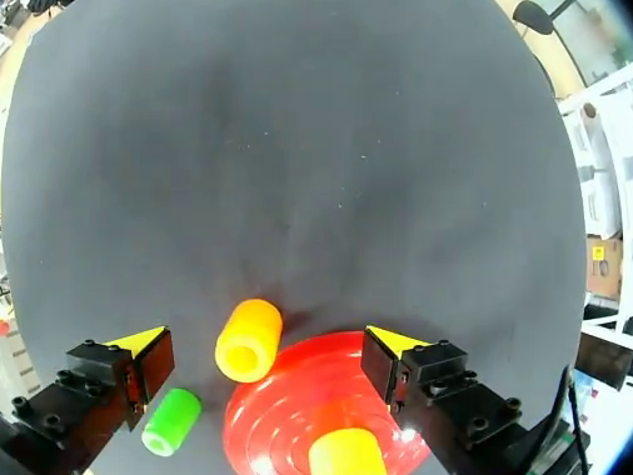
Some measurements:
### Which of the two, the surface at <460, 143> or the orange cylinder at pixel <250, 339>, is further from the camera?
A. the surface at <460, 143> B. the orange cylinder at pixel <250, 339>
A

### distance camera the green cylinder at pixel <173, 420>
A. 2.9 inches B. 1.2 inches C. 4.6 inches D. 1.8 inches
C

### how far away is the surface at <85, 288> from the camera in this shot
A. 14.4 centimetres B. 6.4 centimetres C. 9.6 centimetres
A

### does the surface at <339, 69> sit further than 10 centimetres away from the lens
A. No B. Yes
B

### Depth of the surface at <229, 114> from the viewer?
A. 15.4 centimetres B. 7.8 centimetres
A

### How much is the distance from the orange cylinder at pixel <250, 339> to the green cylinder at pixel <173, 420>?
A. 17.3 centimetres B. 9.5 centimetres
B

